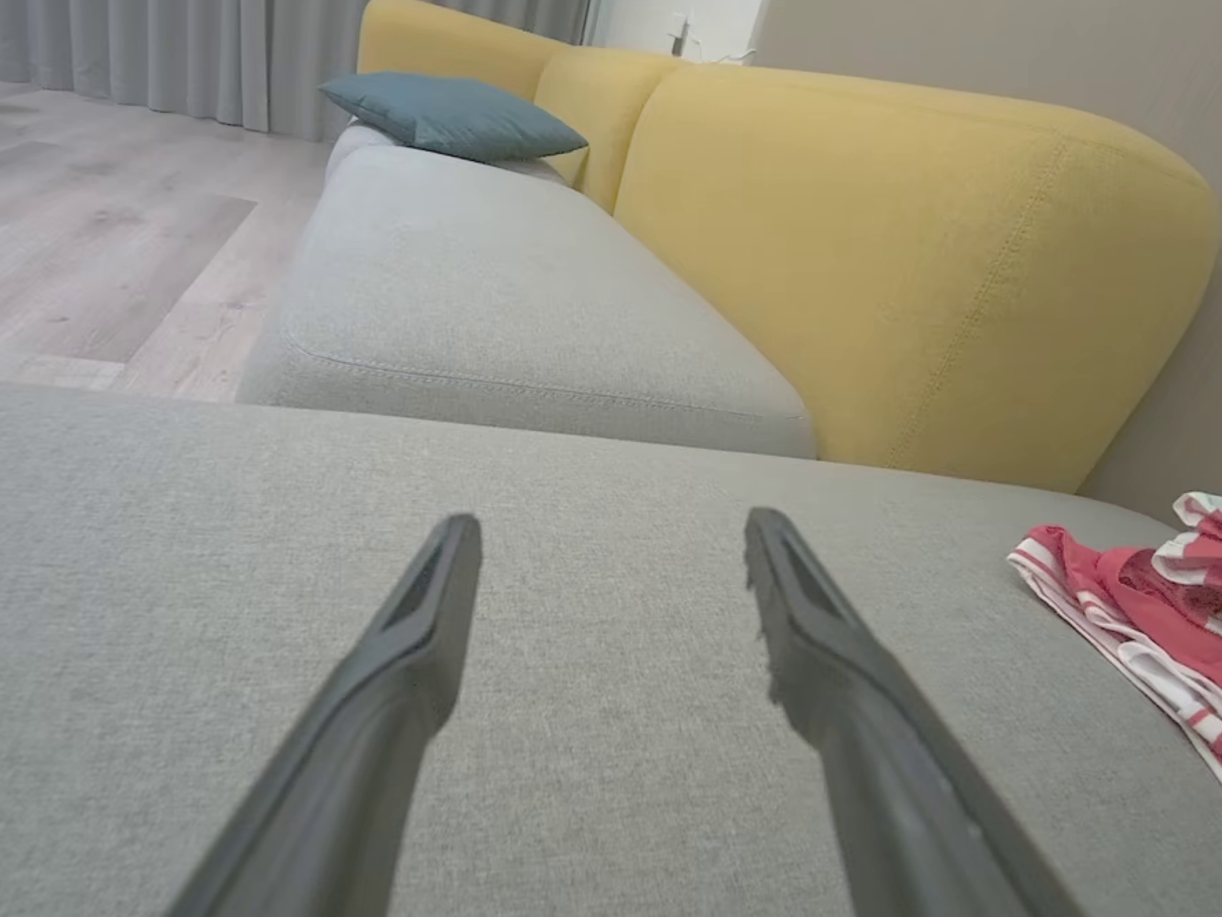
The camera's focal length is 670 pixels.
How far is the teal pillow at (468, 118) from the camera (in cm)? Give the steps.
Actual span ≈ 66.6 cm
Edge pixels: (320, 89), (586, 142)
Span in pixels = √((586 - 320)² + (142 - 89)²) = 271 px
Distance = focal length × actual span / span in pixels = 670 × 66.6 / 271 = 164.7 cm
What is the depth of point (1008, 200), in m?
0.600
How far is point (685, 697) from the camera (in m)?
0.258
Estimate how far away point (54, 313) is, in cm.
117.0
